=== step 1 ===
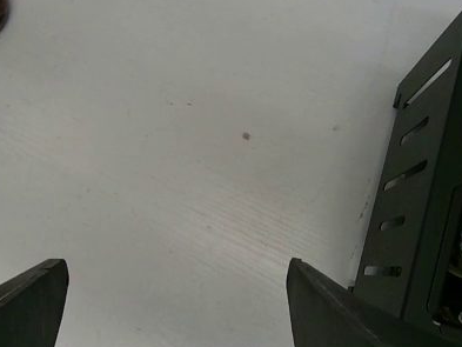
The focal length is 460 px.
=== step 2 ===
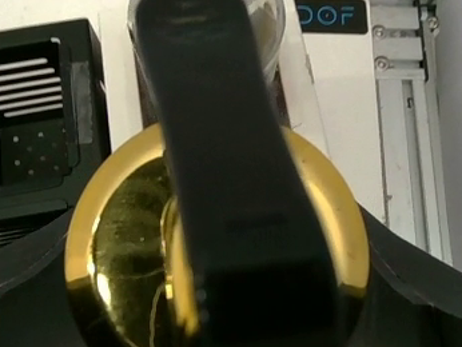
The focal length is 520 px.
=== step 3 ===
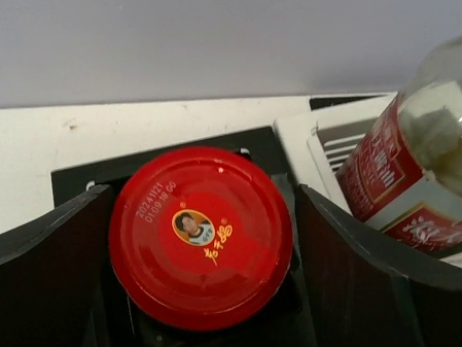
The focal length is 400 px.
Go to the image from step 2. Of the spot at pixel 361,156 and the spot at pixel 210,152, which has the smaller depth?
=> the spot at pixel 210,152
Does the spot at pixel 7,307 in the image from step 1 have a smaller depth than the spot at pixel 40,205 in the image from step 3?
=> yes
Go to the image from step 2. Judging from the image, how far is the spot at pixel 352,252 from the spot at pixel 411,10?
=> approximately 0.413 m
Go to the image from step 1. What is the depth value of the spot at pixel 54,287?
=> approximately 0.132 m
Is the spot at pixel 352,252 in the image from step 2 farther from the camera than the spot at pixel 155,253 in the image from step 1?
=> no
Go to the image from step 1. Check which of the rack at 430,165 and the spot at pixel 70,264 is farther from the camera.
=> the spot at pixel 70,264
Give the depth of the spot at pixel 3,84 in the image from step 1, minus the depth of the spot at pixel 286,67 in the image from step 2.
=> 0.138 m
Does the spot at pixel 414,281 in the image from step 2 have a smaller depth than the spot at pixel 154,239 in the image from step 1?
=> yes
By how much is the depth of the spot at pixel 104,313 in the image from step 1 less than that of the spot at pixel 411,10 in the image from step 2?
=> 0.083 m
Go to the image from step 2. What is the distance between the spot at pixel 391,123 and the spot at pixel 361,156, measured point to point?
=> approximately 0.043 m
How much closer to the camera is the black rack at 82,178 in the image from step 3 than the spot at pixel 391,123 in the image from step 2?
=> 0.238 m
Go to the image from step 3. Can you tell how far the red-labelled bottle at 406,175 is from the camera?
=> approximately 0.148 m
